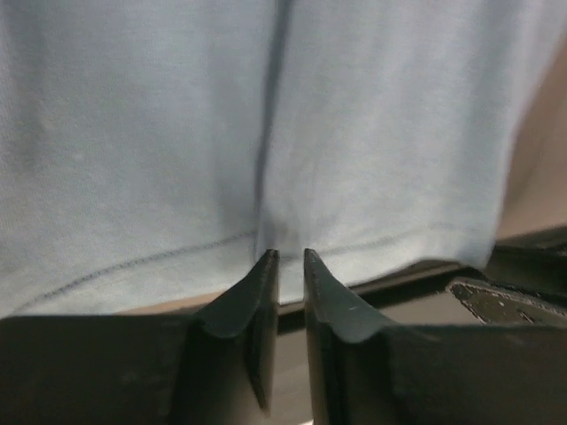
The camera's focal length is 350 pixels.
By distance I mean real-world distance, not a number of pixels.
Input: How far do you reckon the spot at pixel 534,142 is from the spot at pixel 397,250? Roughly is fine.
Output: About 9 cm
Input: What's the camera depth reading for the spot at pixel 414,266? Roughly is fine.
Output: About 22 cm
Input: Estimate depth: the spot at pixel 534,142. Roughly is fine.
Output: About 18 cm
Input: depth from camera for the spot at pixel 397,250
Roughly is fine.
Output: About 18 cm
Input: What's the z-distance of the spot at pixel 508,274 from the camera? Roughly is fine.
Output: About 20 cm
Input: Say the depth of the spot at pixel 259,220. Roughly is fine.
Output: About 14 cm
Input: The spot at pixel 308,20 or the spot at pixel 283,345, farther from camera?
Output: The spot at pixel 283,345
